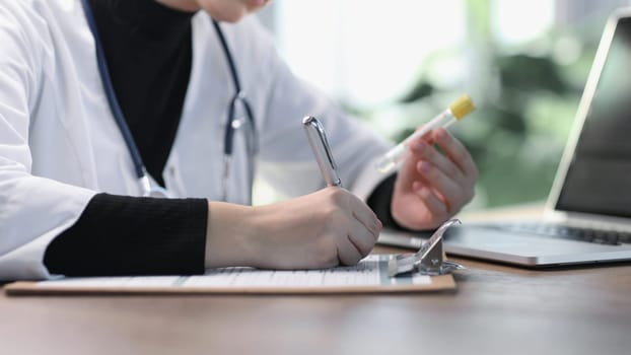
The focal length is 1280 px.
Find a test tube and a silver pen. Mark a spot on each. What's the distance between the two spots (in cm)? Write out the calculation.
Test tube: pixel (429, 126), depth ~ 140.8 cm
Silver pen: pixel (322, 150), depth ~ 116.3 cm
Offset across the image ~ 12.4 cm
Depth offset = 140.8 - 116.3 = 24.5 cm
Straight-line distance = sqrt(offset across the image**2 + depth offset**2) = sqrt(12.4**2 + 24.5**2) = 27.5 cm
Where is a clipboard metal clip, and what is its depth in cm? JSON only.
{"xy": [425, 257], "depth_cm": 110.7}
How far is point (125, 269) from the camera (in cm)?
111.0
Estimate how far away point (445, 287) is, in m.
1.038
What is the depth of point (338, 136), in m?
1.777
